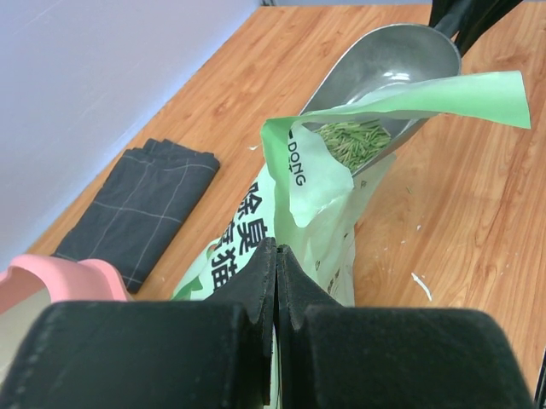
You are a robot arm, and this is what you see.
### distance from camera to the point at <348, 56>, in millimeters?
about 249mm

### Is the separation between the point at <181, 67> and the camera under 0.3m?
nope

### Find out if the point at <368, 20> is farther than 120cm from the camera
nope

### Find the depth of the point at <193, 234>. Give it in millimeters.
about 480mm

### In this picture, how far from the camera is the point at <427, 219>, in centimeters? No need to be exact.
about 39cm

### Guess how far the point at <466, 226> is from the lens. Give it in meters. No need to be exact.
about 0.37m

